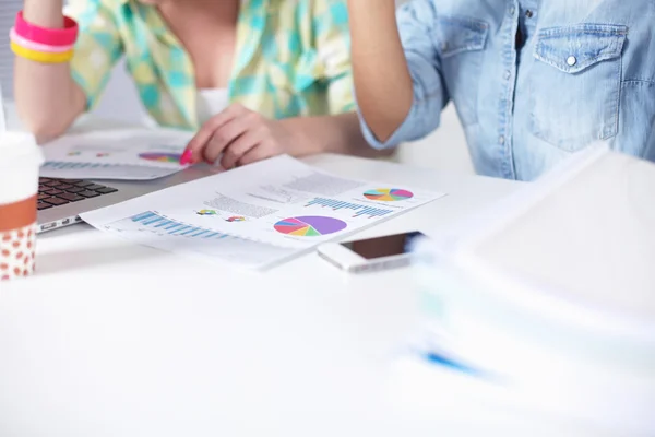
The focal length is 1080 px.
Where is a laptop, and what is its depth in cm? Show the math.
Pixel: (97, 196)
Endpoints: (38, 209), (215, 169)
Size in pixels = sqrt((215 - 38)^2 + (209 - 169)^2) = 181 px
Real size ≈ 19.2 cm
Depth = focal length * real size / size in pixels = 1080 * 19.2 / 181 = 114.6 cm
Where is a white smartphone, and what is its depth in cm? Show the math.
Pixel: (371, 252)
Endpoints: (319, 255), (424, 236)
Size in pixels = sqrt((424 - 319)^2 + (255 - 236)^2) = 107 px
Real size ≈ 9.5 cm
Depth = focal length * real size / size in pixels = 1080 * 9.5 / 107 = 95.9 cm
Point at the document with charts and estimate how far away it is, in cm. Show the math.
Pixel: (255, 212)
Endpoints: (88, 222), (439, 196)
Size in pixels = sqrt((439 - 88)^2 + (222 - 196)^2) = 352 px
Real size ≈ 35.4 cm
Depth = focal length * real size / size in pixels = 1080 * 35.4 / 352 = 108.6 cm
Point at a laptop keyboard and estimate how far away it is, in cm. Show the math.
Pixel: (68, 191)
Endpoints: (38, 195), (115, 188)
Size in pixels = sqrt((115 - 38)^2 + (195 - 188)^2) = 77 px
Real size ≈ 8.2 cm
Depth = focal length * real size / size in pixels = 1080 * 8.2 / 77 = 115.0 cm
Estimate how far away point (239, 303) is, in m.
0.896
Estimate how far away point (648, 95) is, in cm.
132.8
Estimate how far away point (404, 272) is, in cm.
94.6
